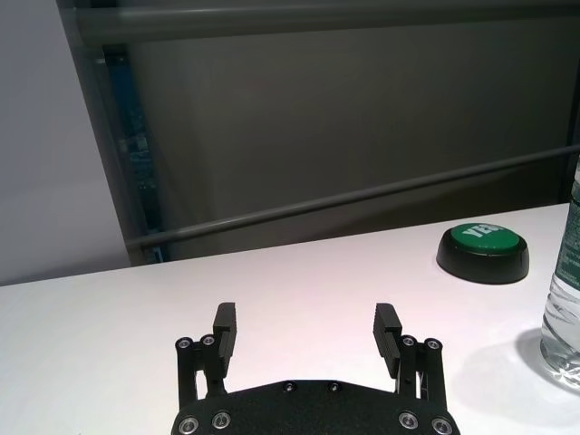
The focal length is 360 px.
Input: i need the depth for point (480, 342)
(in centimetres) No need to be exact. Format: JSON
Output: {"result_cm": 28}
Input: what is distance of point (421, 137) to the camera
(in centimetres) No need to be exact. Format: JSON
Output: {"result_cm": 102}
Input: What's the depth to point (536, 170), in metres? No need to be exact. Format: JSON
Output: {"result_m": 1.21}
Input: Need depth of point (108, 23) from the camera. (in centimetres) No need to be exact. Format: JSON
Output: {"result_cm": 51}
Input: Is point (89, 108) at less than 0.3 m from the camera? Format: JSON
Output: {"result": false}
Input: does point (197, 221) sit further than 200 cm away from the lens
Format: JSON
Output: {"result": false}
